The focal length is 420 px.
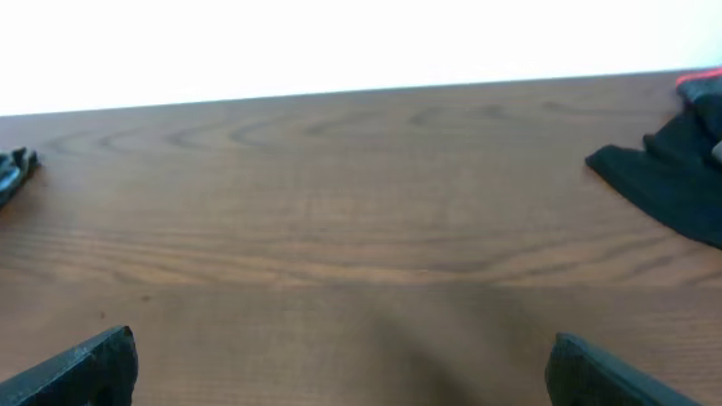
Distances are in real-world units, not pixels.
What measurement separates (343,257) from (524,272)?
0.503ft

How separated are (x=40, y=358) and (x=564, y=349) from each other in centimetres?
39.9

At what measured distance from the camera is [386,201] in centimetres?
43.1

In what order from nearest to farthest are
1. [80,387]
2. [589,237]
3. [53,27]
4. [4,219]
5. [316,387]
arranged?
[80,387] < [316,387] < [589,237] < [4,219] < [53,27]

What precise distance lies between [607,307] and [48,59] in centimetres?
78.9

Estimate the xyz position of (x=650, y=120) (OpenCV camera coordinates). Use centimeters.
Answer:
(32.8, -9.4, 48.9)

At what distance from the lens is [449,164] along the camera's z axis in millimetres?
467

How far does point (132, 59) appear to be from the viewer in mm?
610

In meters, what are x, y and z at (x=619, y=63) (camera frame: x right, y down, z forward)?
(0.339, -0.183, 0.564)

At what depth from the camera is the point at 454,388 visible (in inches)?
11.12

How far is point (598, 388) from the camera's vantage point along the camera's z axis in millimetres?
79

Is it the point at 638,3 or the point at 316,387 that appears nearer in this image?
the point at 316,387

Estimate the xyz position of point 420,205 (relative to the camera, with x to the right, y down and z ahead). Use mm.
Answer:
(59, 3, 421)

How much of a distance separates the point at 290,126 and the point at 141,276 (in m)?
0.269

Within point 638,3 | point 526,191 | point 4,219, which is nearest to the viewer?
point 526,191

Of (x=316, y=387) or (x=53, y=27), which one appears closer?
(x=316, y=387)

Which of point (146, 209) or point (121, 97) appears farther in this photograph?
point (121, 97)

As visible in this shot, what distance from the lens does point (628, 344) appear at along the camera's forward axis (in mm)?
295

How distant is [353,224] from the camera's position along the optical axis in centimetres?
40.9

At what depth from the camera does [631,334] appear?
0.300 meters

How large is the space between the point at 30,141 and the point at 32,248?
0.912 feet

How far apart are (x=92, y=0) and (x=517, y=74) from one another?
23.32 inches

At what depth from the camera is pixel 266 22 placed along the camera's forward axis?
561mm
